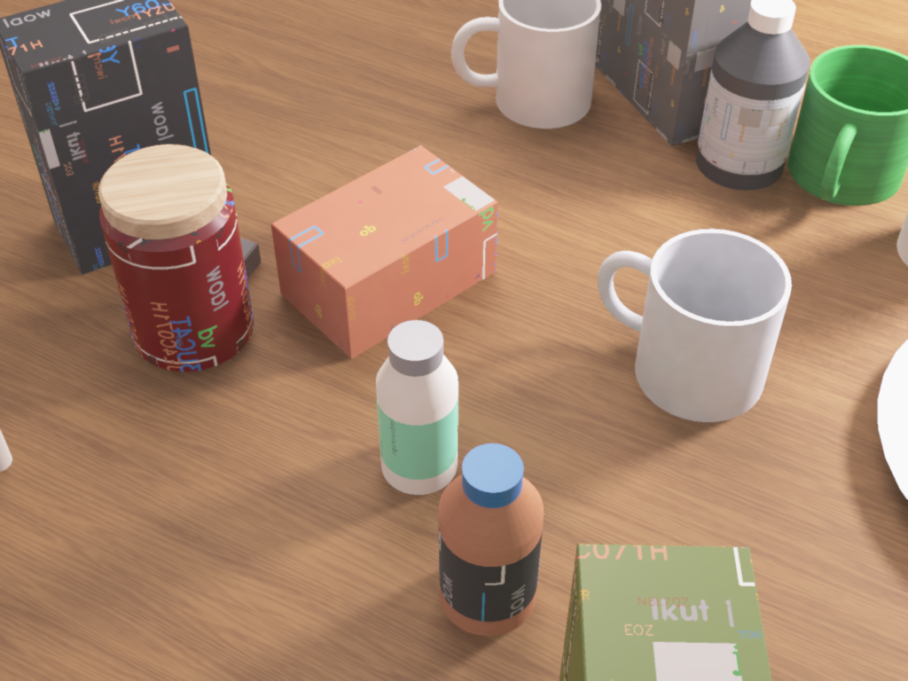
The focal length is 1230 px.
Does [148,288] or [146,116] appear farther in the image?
[146,116]

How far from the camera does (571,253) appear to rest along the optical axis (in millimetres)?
878

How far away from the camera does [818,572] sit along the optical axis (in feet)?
2.286

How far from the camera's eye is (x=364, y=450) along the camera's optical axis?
756mm

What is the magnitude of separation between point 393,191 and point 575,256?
0.142 meters

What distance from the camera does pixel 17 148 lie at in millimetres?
958

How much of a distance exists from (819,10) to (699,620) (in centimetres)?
73.3

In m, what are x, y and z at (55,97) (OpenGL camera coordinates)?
(-0.246, 0.150, -0.760)

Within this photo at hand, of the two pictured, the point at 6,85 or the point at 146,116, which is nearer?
the point at 146,116

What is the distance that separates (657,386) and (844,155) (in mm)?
227

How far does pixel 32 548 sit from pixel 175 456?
9.8cm

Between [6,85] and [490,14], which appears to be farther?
[490,14]

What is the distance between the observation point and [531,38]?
3.019 ft

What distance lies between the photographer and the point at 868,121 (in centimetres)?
85.9

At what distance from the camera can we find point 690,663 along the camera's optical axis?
0.517m

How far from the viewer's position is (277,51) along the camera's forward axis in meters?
1.049

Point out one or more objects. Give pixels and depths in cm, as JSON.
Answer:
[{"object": "bottle", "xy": [489, 543], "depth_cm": 60.9}, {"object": "box", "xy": [386, 249], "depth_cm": 78.4}]

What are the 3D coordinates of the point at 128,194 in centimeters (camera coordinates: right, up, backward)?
(-19.0, 8.5, -72.0)
